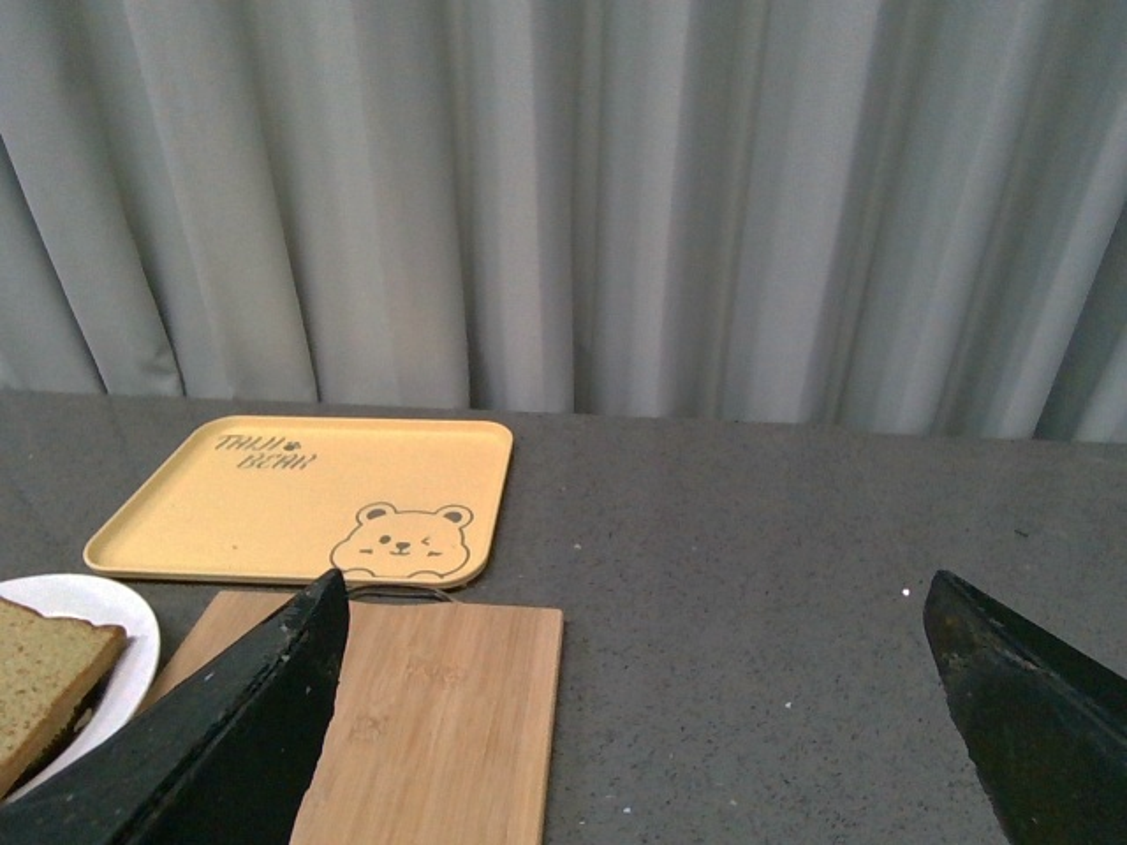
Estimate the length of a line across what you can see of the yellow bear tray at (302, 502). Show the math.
Real span ~ 31.1 cm
Opposite edges: (128, 498), (498, 506)
Apparent span = sqrt((498 - 128)**2 + (506 - 498)**2) = 370 px
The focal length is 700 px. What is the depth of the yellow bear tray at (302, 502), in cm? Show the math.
Distance = focal length * real span / apparent span = 700 * 31.1 / 370 = 58.8 cm
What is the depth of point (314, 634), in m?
0.086
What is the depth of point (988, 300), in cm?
67.0
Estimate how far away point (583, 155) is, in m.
0.627
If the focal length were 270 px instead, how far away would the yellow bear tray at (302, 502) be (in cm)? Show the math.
Distance = focal length * real span / apparent span = 270 * 31.1 / 370 = 22.7 cm
